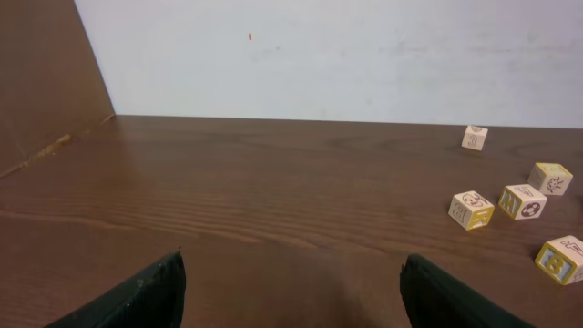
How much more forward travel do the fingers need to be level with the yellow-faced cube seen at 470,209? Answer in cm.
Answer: 20cm
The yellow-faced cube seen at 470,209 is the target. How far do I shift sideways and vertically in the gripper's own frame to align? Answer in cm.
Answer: Right 19cm, down 11cm
